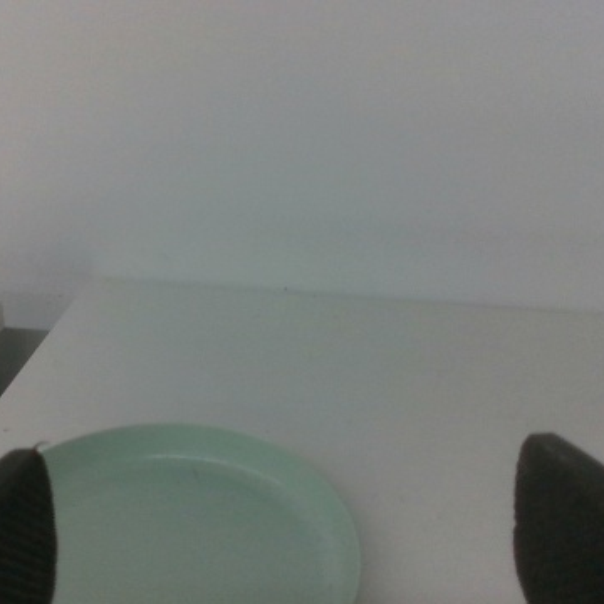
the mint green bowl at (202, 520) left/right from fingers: Left: 3.4cm.
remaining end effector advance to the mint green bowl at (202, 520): 23.0cm.
